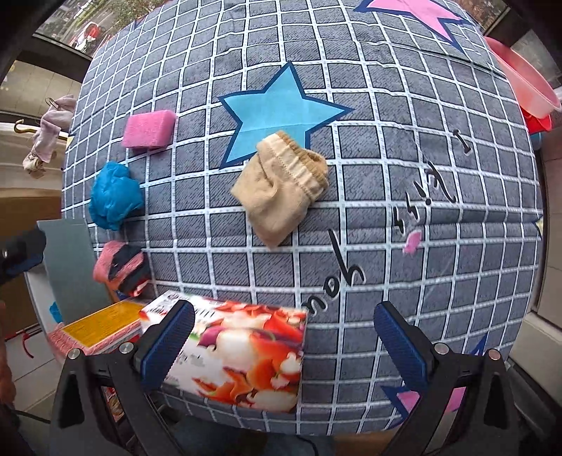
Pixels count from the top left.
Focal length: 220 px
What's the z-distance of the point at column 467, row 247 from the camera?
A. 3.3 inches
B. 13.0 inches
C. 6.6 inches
C.
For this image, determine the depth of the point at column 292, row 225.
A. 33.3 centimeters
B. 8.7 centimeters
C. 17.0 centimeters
C.
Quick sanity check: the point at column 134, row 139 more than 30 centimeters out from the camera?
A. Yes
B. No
B.
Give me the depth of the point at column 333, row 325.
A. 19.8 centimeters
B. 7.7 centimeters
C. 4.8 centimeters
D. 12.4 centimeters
A.
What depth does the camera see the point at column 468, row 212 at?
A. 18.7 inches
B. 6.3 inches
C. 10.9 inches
B.
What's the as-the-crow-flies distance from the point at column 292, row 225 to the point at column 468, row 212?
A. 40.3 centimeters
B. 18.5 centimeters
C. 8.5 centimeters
B.
